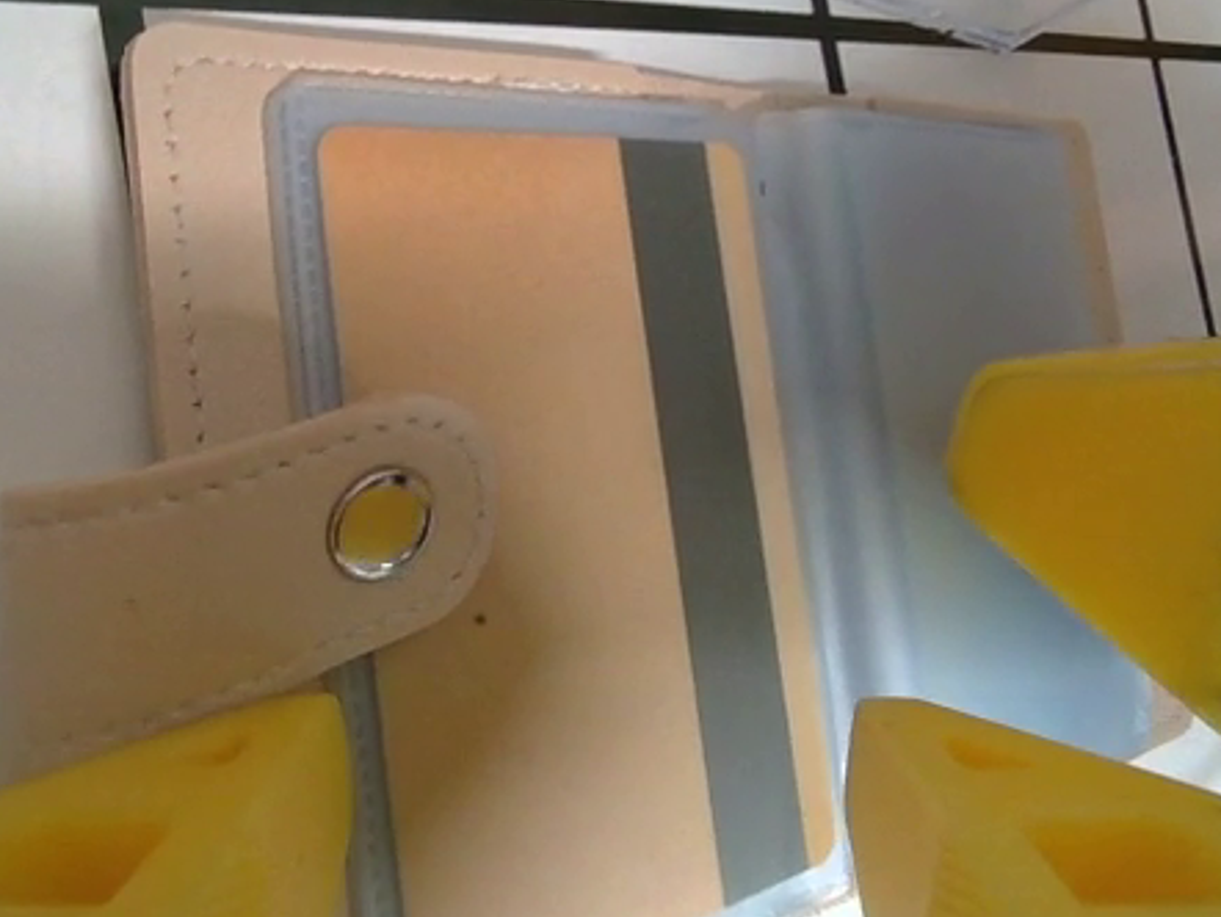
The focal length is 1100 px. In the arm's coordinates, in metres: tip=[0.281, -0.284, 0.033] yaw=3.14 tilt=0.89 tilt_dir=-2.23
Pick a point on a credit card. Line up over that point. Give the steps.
Credit card: at (506, 509)
Going straight down, the gripper lands at: (508, 727)
Gap right in the image ~ 0.000 m
Gap up in the image ~ 0.020 m
Image right, in the arm's axes = (cos(yaw), sin(yaw)) = (cos(3.14), sin(3.14)) = (-1.000, 0.002)
Image up, in the arm's axes = (-sin(yaw), cos(yaw)) = (-0.002, -1.000)
Move = gap right * image right + gap up * image up = 0.000 * (-1.000, 0.002) + 0.020 * (-0.002, -1.000) = (0.000, -0.020) m
Target = tip + move = (0.281, -0.284) + (0.000, -0.020) = (0.281, -0.304) m
Length of the move = sqrt(0.000**2 + (-0.020)**2) = 0.02000 m
Lined up before moving (within 0.02 m)? 0.02000 >= 0.02, so no
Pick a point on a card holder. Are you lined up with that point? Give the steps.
Card holder: at (216, 205)
Going straight down, the gripper lands at: (508, 727)
Gap right in the image ~ -0.029 m
Gap up in the image ~ 0.048 m
Image right, in the arm's axes = (cos(yaw), sin(yaw)) = (cos(3.14), sin(3.14)) = (-1.000, 0.002)
Image up, in the arm's axes = (-sin(yaw), cos(yaw)) = (-0.002, -1.000)
Move = gap right * image right + gap up * image up = -0.029 * (-1.000, 0.002) + 0.048 * (-0.002, -1.000) = (0.029, -0.048) m
Target = tip + move = (0.281, -0.284) + (0.029, -0.048) = (0.310, -0.332) m
Length of the move = sqrt(0.029**2 + (-0.048)**2) = 0.056 m
Lined up (within 0.02 m)? 0.056 >= 0.02, so no
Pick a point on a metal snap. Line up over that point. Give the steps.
Metal snap: at (382, 523)
Going straight down, the gripper lands at: (508, 727)
Gap right in the image ~ -0.015 m
Gap up in the image ~ 0.019 m
Image right, in the arm's axes = (cos(yaw), sin(yaw)) = (cos(3.14), sin(3.14)) = (-1.000, 0.002)
Image up, in the arm's axes = (-sin(yaw), cos(yaw)) = (-0.002, -1.000)
Move = gap right * image right + gap up * image up = -0.015 * (-1.000, 0.002) + 0.019 * (-0.002, -1.000) = (0.015, -0.019) m
Target = tip + move = (0.281, -0.284) + (0.015, -0.019) = (0.296, -0.303) m
Length of the move = sqrt(0.015**2 + (-0.019)**2) = 0.024 m
Lined up before moving (within 0.02 m)? 0.024 >= 0.02, so no
